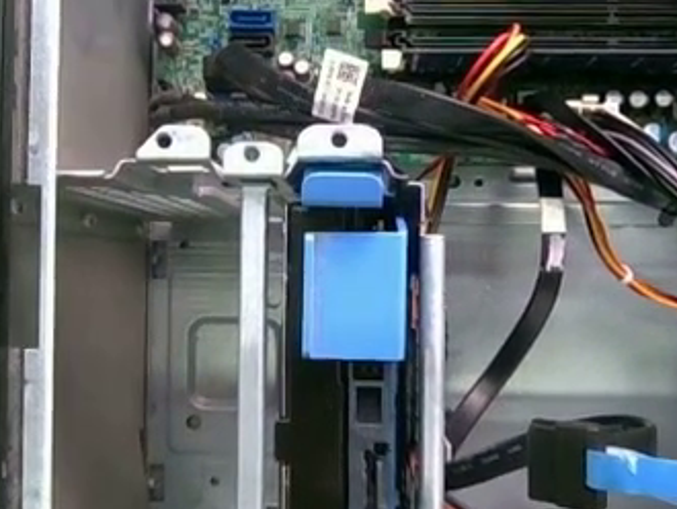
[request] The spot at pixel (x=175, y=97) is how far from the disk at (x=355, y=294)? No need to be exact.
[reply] 138 millimeters
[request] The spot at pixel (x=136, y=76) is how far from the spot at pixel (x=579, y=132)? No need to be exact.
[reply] 152 millimeters
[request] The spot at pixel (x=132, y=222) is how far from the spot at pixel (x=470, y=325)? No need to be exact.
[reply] 135 millimeters
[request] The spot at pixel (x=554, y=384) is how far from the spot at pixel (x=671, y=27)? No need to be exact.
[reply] 141 millimeters
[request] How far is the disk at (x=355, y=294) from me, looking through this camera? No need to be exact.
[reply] Approximately 166 millimeters.
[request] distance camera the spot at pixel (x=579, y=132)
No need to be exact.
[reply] Estimated at 256 millimeters.
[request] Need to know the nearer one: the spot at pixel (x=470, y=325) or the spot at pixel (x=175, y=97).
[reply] Should be the spot at pixel (x=175, y=97).
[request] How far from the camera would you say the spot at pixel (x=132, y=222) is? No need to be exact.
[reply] I'd say 293 millimeters.
